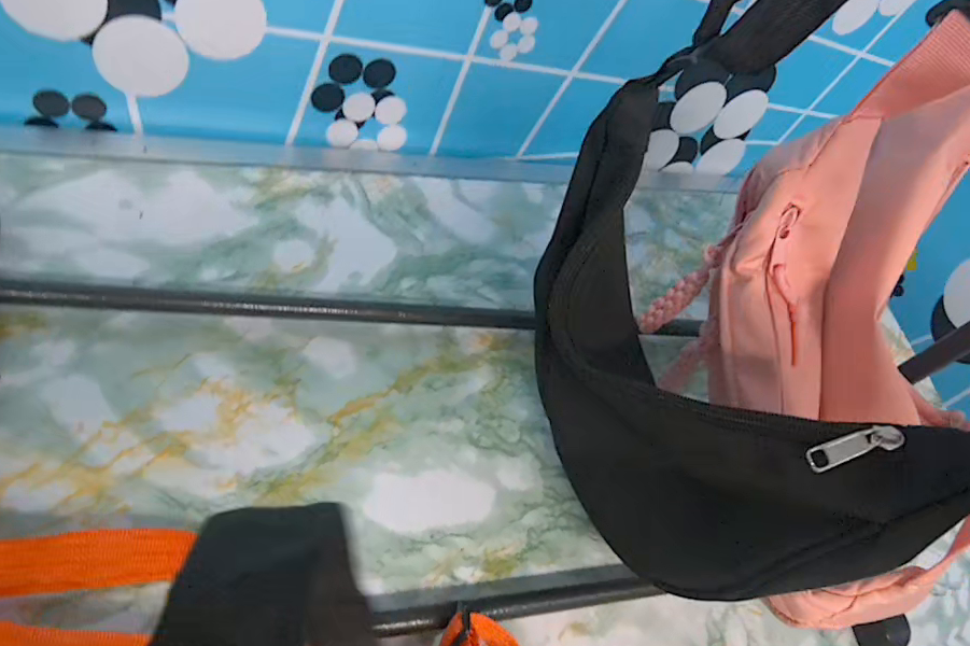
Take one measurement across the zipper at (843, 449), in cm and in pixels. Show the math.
Actual span ≈ 4.4 cm
Edges: (807, 461), (902, 432)
Span in pixels = √((902 − 807)² + (461 − 432)²) = 99 px
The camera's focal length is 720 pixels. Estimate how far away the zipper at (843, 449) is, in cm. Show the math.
Distance from the camera = focal length × actual span ÷ span in pixels = 720 × 4.4 ÷ 99 = 32.0 cm
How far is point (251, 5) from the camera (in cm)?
45.8
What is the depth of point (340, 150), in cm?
56.7
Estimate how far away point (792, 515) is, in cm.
35.3
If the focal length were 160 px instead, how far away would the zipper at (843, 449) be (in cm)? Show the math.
Distance from the camera = focal length × actual span ÷ span in pixels = 160 × 4.4 ÷ 99 = 7.1 cm
